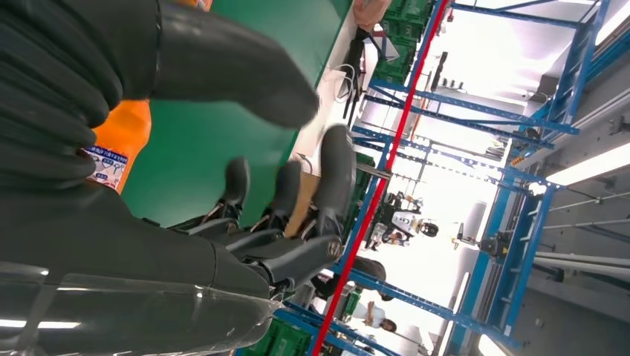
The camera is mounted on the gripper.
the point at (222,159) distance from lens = 22.1 inches
